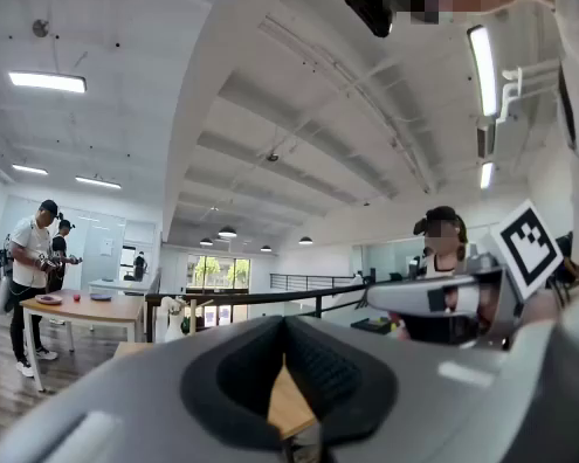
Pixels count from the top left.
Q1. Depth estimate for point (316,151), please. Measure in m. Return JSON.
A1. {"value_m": 3.671}

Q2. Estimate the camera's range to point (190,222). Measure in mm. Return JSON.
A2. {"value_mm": 6898}

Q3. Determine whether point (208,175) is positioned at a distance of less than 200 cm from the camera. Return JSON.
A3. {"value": false}

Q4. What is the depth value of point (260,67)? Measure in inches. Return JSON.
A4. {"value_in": 69.4}

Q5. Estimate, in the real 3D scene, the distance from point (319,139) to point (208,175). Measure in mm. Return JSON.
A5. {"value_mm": 3133}

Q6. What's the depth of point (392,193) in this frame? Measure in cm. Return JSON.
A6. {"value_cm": 539.8}

